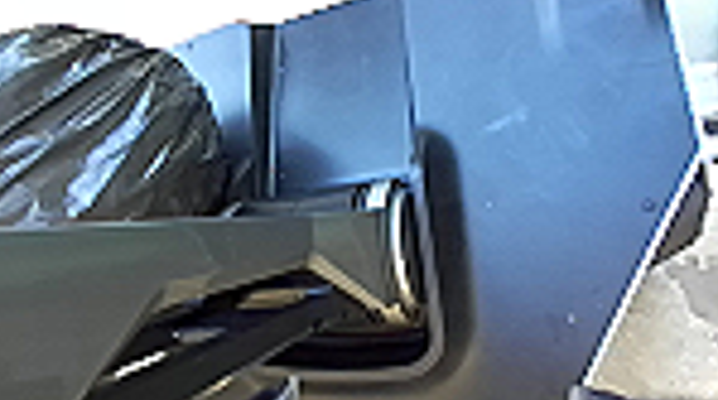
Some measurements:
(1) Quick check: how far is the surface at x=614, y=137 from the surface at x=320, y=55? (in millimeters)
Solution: 336mm.
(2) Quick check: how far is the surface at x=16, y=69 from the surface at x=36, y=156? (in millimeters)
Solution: 65mm.
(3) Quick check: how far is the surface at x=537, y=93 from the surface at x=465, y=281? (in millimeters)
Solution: 181mm.
